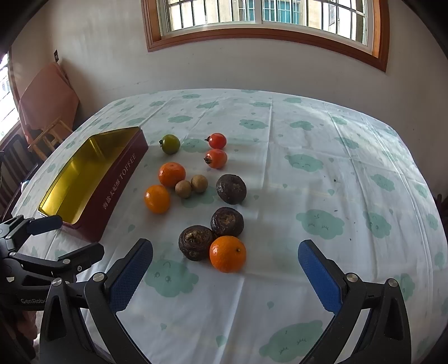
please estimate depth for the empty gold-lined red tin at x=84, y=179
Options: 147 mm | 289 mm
289 mm
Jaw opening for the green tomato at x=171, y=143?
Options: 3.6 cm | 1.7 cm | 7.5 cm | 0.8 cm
3.6 cm
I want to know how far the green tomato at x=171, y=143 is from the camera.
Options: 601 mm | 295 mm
295 mm
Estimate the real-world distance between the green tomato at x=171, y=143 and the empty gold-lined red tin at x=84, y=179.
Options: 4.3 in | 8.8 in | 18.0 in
8.8 in
